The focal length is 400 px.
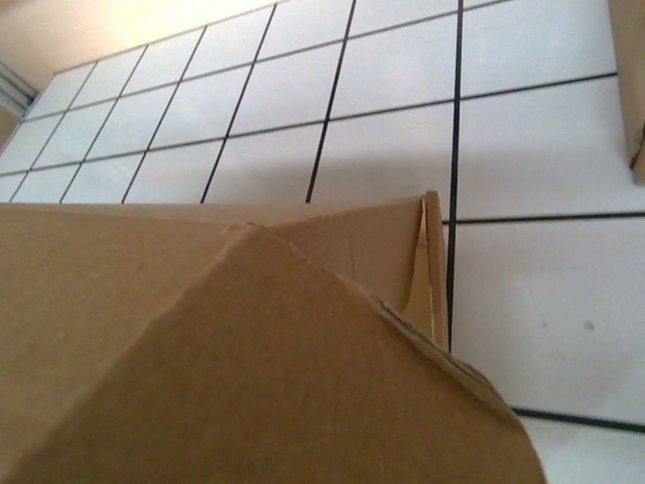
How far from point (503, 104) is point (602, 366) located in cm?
17.0

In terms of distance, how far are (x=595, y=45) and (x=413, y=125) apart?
12.2 centimetres

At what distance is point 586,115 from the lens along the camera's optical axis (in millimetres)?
232

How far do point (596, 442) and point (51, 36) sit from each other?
72.6cm

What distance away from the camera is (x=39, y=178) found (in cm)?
46.4

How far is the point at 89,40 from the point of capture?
54.3 centimetres

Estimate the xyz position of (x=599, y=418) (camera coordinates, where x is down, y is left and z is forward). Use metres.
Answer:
(0.072, -0.115, 0.164)

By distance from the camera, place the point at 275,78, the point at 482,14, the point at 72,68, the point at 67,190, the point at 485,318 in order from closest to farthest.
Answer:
1. the point at 485,318
2. the point at 482,14
3. the point at 275,78
4. the point at 67,190
5. the point at 72,68

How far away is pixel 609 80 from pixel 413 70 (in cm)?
12.9

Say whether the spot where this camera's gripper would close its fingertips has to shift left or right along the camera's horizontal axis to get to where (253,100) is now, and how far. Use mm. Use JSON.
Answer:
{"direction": "left", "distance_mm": 66}

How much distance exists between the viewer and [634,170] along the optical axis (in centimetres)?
20.3

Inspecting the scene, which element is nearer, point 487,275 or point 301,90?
point 487,275

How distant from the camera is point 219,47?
1.467 ft

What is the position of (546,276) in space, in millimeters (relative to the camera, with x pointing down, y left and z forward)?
(15, -112, 198)

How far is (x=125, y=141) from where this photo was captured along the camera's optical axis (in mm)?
427

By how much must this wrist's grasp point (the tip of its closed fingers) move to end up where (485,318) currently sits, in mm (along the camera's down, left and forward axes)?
(2, -80, 107)

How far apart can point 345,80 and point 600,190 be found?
8.27 inches

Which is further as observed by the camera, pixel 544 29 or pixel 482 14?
pixel 482 14

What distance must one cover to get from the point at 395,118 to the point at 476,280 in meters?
0.139

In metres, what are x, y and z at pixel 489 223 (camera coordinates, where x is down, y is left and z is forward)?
(-0.013, -0.094, 0.223)

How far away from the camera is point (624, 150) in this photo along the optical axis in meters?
0.213

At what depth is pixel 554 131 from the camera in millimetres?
235

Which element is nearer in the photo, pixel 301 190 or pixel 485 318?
pixel 485 318

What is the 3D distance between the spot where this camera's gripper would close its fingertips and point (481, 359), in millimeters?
125

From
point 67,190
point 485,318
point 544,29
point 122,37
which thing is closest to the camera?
point 485,318

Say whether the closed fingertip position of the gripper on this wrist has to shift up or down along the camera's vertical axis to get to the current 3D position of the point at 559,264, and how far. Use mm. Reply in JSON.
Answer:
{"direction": "up", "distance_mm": 25}

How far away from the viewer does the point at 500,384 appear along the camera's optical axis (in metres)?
0.184
